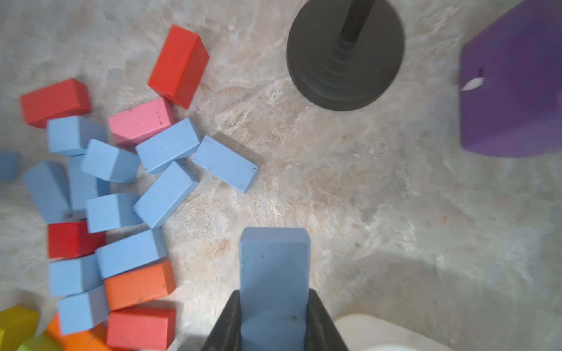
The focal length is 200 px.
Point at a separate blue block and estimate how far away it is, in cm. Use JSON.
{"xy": [215, 157], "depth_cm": 19.8}
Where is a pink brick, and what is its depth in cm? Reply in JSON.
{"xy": [135, 125], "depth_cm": 20.4}
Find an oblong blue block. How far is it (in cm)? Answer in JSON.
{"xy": [176, 183], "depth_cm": 19.9}
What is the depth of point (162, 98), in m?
0.203
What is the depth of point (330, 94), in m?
0.195
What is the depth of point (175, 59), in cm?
18.9
